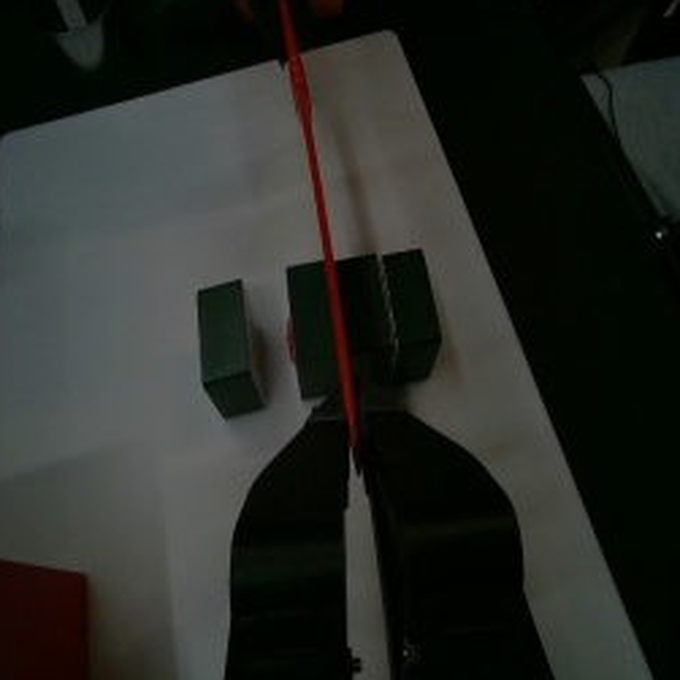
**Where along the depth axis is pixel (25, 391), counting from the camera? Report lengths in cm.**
19.7 centimetres

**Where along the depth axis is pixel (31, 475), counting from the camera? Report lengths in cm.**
18.4 centimetres

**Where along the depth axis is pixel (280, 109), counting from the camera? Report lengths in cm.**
24.8 centimetres

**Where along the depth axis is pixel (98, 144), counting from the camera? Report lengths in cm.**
24.6 centimetres

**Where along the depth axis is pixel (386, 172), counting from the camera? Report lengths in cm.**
23.0 centimetres

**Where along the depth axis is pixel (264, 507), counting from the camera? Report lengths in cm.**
7.7 centimetres

